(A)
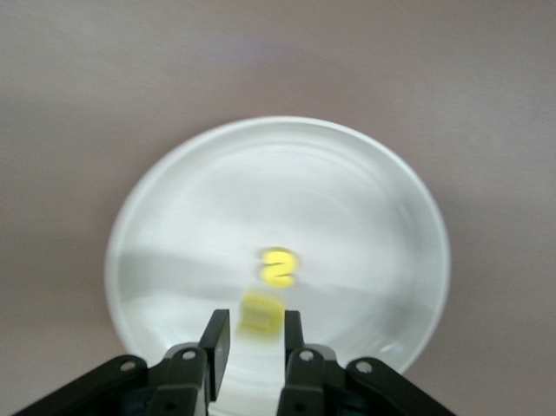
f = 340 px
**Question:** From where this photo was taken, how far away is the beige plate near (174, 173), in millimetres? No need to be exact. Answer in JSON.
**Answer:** {"result_mm": 181}

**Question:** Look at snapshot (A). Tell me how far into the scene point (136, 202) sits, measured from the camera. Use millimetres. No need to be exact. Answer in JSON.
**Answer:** {"result_mm": 179}

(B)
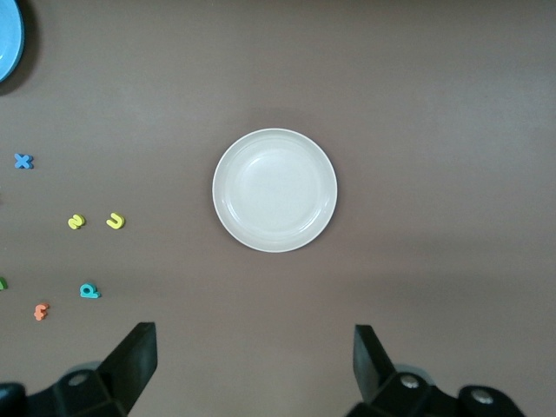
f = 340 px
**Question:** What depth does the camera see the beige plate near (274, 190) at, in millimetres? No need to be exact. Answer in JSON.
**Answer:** {"result_mm": 553}

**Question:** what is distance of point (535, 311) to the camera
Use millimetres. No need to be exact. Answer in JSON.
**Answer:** {"result_mm": 571}

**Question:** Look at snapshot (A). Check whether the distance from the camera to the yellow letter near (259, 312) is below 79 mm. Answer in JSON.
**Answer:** {"result": false}

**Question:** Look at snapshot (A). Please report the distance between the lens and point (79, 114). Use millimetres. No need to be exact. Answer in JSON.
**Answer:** {"result_mm": 190}

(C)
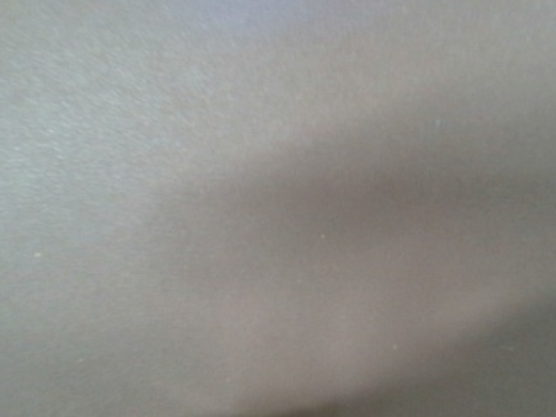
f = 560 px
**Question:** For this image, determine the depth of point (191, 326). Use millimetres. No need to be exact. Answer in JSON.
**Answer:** {"result_mm": 158}

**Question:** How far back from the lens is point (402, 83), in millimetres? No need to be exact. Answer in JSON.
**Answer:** {"result_mm": 148}

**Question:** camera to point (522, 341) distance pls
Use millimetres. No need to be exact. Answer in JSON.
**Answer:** {"result_mm": 151}

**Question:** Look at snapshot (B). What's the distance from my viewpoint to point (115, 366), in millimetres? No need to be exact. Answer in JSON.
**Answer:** {"result_mm": 114}

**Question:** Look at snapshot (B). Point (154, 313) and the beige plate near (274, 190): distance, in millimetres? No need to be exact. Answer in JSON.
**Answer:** {"result_mm": 310}

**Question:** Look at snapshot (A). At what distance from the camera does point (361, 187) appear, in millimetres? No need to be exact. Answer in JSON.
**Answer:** {"result_mm": 201}

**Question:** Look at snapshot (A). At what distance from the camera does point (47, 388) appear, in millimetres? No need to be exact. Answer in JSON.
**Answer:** {"result_mm": 234}

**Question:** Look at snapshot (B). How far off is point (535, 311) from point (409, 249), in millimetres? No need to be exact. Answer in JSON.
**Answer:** {"result_mm": 246}

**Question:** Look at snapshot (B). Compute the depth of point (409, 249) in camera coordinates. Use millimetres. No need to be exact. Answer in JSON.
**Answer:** {"result_mm": 565}

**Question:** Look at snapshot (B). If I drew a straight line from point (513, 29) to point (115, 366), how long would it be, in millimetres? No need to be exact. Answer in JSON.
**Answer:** {"result_mm": 662}

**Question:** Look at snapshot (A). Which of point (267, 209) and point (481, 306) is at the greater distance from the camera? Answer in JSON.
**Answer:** {"result": "point (481, 306)"}

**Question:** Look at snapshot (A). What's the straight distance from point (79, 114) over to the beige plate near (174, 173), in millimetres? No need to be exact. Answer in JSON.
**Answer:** {"result_mm": 68}

